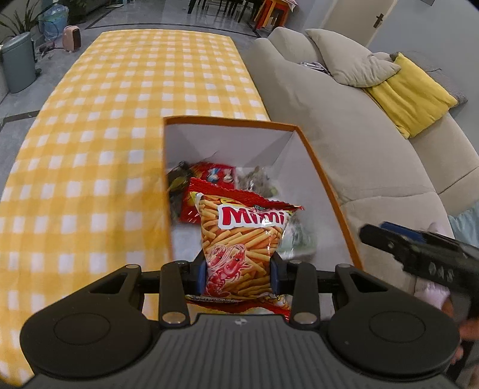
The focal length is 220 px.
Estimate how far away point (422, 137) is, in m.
0.793
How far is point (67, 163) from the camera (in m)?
0.312
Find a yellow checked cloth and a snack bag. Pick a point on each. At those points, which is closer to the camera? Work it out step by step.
Yellow checked cloth: pixel (83, 204), depth ≈ 29.0 cm
Snack bag: pixel (243, 226), depth ≈ 12.3 cm
Comparison: 12.3 < 29.0
Answer: snack bag
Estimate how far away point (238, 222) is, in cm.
12.4
